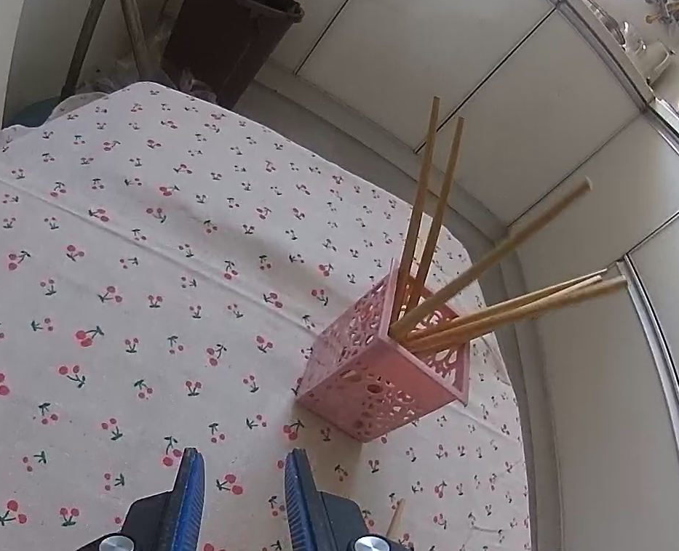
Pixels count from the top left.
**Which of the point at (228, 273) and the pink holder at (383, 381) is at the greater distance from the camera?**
The point at (228, 273)

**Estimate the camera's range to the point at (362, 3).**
97.9 centimetres

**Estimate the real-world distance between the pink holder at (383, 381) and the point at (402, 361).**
2.5 centimetres

